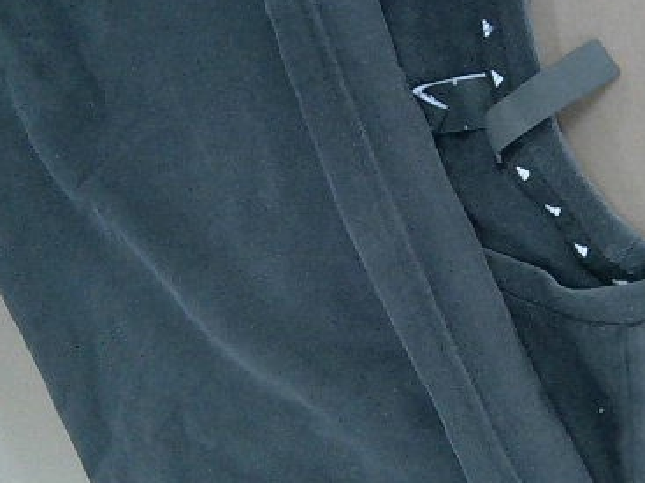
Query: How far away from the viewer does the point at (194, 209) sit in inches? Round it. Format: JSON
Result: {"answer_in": 16}
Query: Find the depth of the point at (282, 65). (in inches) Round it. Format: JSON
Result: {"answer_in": 14}
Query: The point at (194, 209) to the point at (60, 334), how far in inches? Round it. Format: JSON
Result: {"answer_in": 5}
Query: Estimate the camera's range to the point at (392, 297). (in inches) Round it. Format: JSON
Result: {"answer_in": 13}
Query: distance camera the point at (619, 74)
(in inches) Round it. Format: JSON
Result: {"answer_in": 12}
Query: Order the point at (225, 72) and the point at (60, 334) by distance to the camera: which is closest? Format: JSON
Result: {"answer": "point at (225, 72)"}
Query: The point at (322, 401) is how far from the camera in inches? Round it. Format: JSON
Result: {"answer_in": 15}
